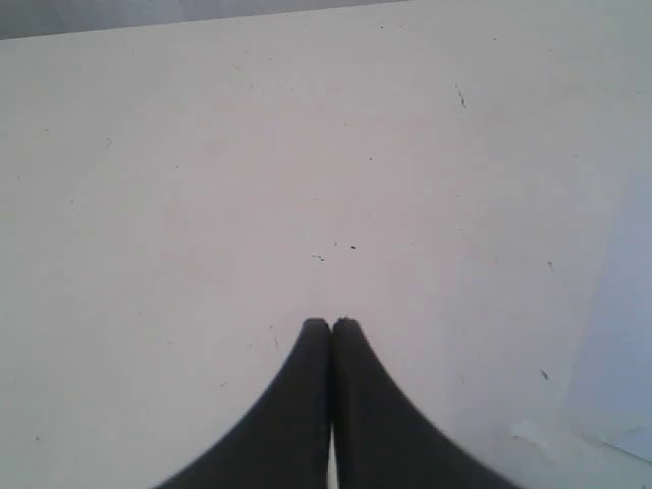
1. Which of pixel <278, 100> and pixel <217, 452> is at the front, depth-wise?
Pixel <217, 452>.
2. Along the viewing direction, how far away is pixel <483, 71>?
49.5 cm.
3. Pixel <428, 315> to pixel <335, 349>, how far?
19.7 cm.
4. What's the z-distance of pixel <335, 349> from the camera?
9.9 cm.
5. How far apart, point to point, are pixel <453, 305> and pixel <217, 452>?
24.0 cm.
